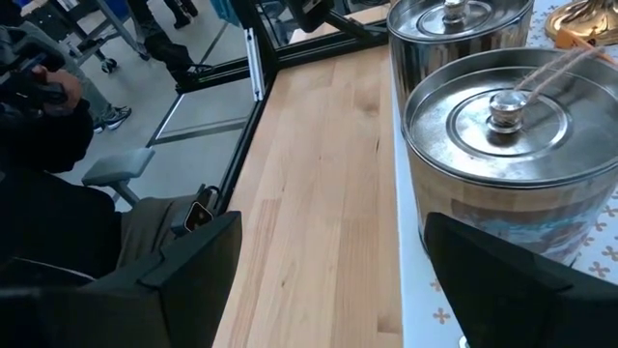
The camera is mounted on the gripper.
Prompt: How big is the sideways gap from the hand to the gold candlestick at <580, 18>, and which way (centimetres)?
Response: 20.9 cm right.

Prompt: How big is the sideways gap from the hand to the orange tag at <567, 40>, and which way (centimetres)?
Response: 19.8 cm right.

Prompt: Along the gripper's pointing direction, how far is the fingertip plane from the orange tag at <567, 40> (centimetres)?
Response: 17.6 cm.

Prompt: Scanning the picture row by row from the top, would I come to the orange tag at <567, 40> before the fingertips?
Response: Yes.

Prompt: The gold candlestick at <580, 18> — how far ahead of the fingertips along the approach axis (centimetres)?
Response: 18.2 cm.

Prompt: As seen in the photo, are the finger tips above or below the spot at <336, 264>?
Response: Above.

